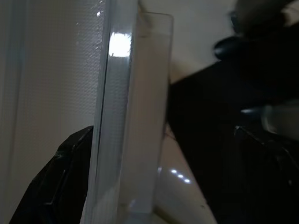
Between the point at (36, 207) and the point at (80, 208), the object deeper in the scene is the point at (80, 208).
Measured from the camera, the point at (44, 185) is 7 centimetres away.
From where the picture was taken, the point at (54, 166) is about 8 centimetres away.
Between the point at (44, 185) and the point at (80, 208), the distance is 2 centimetres.
